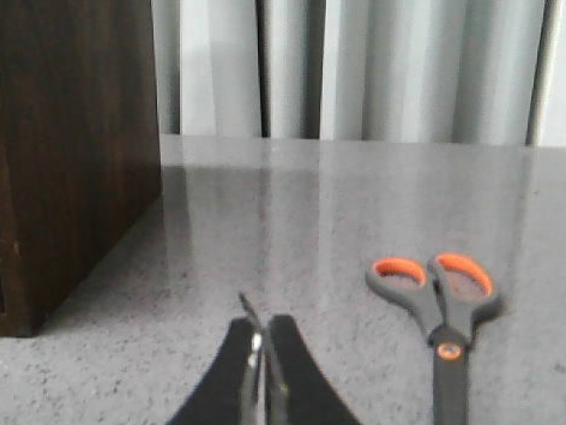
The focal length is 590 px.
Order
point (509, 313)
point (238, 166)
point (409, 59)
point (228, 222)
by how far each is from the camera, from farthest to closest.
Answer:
1. point (409, 59)
2. point (238, 166)
3. point (228, 222)
4. point (509, 313)

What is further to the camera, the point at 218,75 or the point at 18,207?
the point at 218,75

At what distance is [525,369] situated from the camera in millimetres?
298

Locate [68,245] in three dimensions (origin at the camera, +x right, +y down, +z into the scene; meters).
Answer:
(-0.130, 0.020, 0.354)

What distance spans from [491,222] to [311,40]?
13.81 inches

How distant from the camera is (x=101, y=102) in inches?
15.22

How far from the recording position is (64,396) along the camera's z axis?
0.27 m

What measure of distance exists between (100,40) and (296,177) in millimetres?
268

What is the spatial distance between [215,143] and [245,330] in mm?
633

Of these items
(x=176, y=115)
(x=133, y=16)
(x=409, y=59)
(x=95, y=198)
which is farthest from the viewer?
(x=176, y=115)

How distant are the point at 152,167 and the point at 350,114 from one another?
314 millimetres

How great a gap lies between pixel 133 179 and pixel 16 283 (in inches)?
6.69

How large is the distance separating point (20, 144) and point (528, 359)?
10.95 inches

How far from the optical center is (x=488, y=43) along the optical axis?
703 mm

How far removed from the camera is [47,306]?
12.99 inches

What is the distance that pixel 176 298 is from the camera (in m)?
0.36

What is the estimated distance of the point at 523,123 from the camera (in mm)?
719

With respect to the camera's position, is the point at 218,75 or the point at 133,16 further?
the point at 218,75

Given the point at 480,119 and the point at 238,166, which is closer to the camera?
the point at 238,166

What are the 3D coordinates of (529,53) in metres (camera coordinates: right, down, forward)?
(0.281, -0.182, 0.680)

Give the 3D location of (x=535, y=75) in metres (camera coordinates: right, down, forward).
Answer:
(0.297, -0.162, 0.702)

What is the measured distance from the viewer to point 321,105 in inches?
29.24

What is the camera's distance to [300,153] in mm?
689
